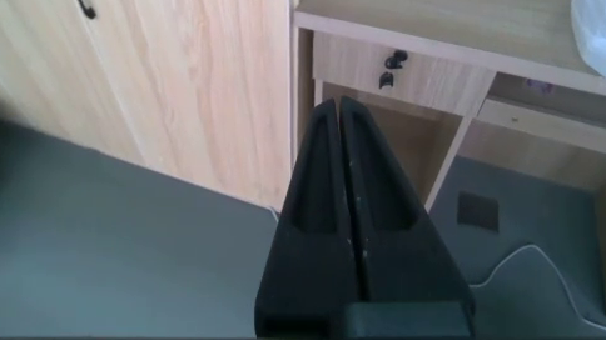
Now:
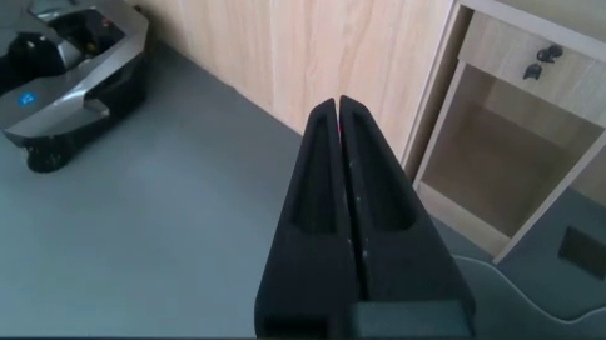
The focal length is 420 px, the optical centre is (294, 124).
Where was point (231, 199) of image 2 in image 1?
[122, 280]
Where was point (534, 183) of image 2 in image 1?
[419, 165]
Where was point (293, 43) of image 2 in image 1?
[140, 93]
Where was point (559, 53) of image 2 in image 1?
[404, 57]
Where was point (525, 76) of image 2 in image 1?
[380, 85]
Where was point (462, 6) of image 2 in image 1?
[300, 29]
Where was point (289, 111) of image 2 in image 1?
[163, 163]
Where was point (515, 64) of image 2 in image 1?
[368, 75]
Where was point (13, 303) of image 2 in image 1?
out of view
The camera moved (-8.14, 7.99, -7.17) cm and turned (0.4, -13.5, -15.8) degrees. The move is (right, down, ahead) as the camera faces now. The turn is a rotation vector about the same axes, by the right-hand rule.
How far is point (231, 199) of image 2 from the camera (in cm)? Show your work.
Match in image 1: (122, 280)
Lens distortion: small
With the camera's turn undone = (122, 280) rotated by (-0.4, 13.5, 15.8) degrees = (195, 236)
Shift in y = 236 - 199 = 37 px
Pixels from centre = 236 - 124 = 112 px
Depth = (focal length · move down - pixels from centre · move ahead) / shift = (420 · 7.99 - 112 · (-7.17)) / 37 = (3355.8 - (-803.04)) / 37 = 4158.84 / 37 = 112.4 cm
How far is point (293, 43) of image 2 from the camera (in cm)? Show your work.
Match in image 1: (140, 93)
Lens distortion: small
With the camera's turn undone = (140, 93) rotated by (-0.4, 13.5, 15.8) degrees = (257, 72)
Shift in x = 257 - 293 = -36 px
Pixels from centre = 257 - 294 = -37 px
Depth = (focal length · move right - pixels from centre · move ahead) / shift = (420 · (-8.14) - (-37) · (-7.17)) / (-36) = (-3418.8 - 265.29) / (-36) = -3684.09 / (-36) = 102.3 cm
